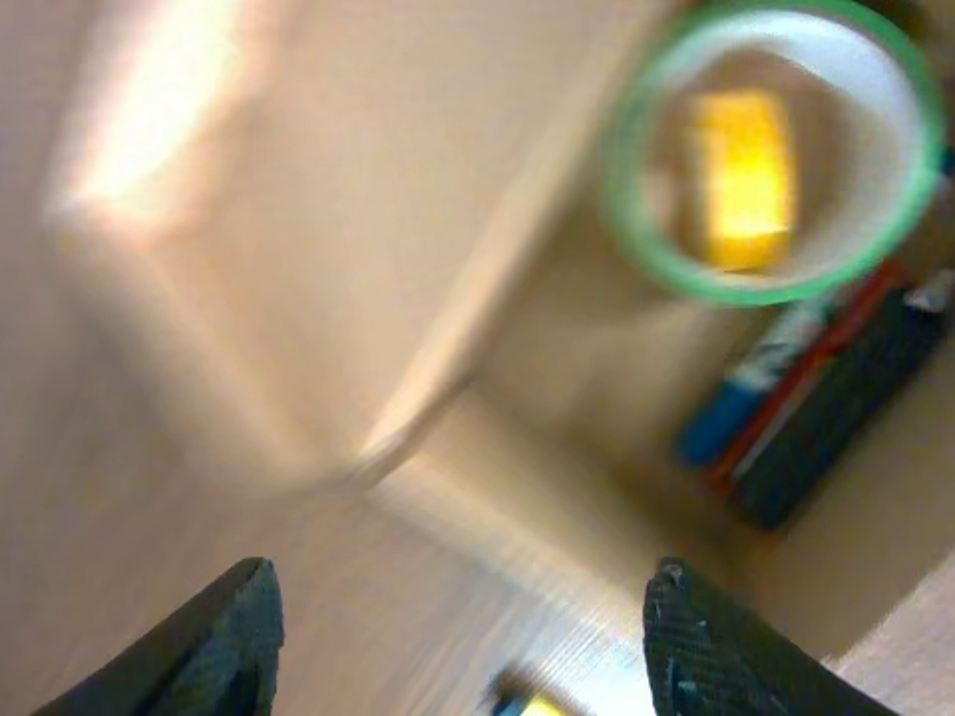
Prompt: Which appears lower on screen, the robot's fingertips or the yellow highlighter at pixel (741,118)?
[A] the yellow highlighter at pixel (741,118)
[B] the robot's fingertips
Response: B

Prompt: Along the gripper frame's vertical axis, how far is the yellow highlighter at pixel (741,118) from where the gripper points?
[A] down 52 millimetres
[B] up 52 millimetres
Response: B

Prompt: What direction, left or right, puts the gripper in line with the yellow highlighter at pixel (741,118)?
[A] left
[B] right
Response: B

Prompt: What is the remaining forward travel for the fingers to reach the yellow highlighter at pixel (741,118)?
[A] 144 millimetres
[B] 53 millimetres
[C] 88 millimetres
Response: A

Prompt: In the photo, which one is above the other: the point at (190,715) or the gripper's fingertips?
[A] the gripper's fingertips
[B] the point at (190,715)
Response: A

